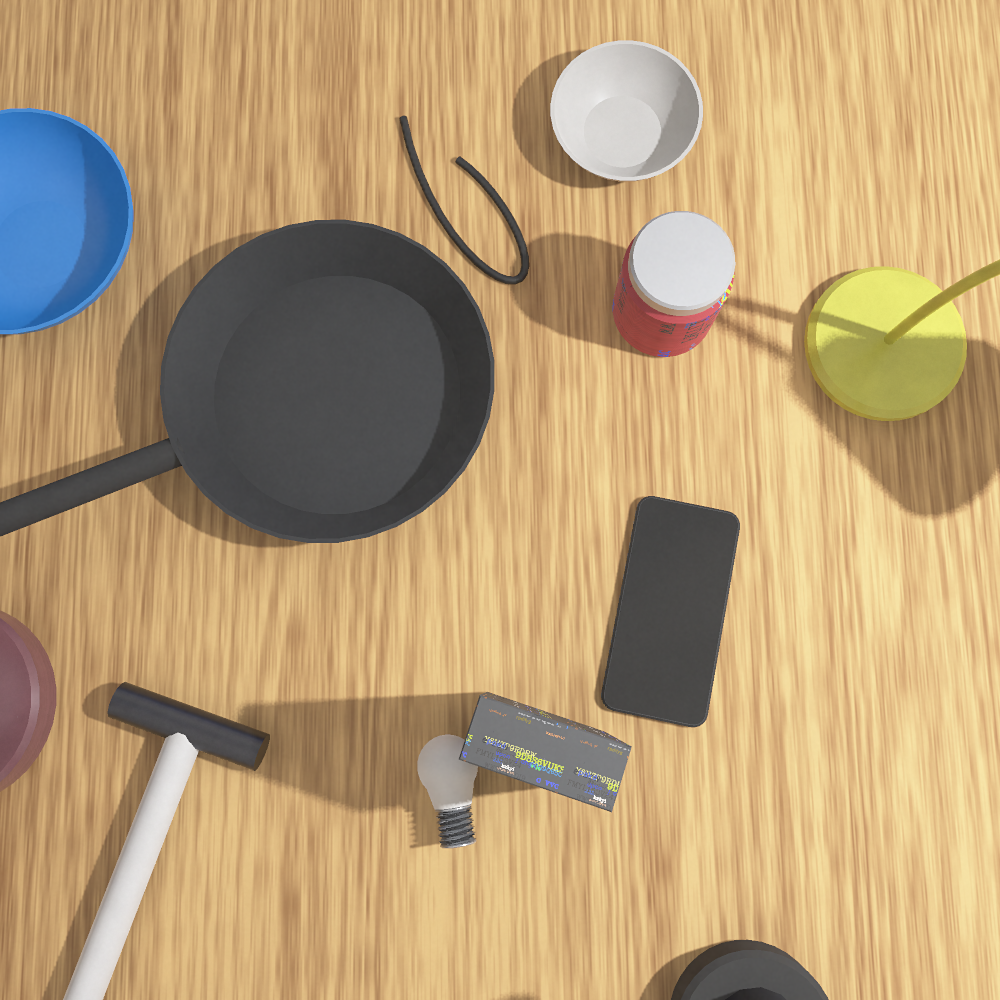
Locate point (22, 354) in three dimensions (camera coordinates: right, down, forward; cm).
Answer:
(-36.5, -11.1, 79.7)

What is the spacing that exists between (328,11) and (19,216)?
29.5 centimetres

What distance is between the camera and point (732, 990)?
2.229ft

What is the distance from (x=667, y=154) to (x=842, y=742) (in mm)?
458

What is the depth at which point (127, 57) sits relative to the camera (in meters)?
0.839

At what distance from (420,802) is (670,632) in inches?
8.45

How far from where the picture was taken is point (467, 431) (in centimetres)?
75.4

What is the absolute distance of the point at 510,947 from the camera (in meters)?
0.719

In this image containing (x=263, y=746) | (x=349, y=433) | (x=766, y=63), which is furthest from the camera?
(x=766, y=63)

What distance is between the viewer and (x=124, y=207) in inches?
30.98

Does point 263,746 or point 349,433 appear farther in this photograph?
point 349,433

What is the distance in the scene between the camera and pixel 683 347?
0.767 metres

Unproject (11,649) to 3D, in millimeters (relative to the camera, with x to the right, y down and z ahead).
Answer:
(-339, 104, 724)

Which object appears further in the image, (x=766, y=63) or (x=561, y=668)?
(x=766, y=63)

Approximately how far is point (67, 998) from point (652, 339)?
0.603 meters

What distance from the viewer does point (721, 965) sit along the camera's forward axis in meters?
0.682

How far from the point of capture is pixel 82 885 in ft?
2.393
